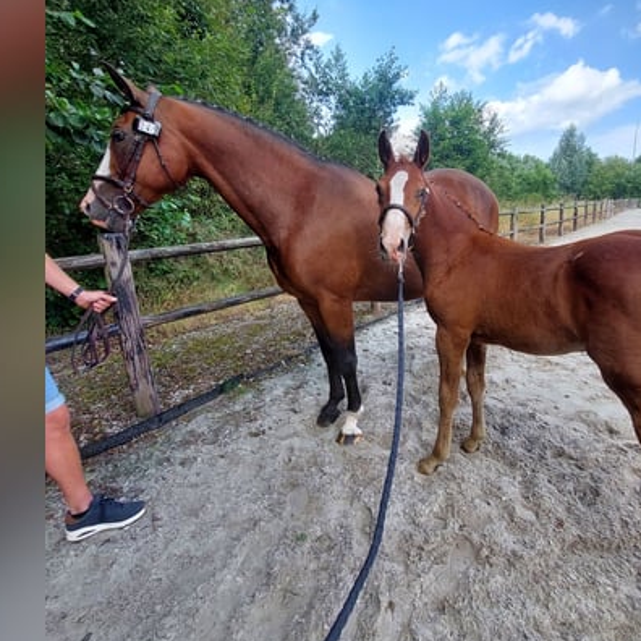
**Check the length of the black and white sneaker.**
0.30 m

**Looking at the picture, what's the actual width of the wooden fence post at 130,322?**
0.12 m

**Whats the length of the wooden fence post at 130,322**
0.95 m

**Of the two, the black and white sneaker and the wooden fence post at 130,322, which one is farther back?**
the wooden fence post

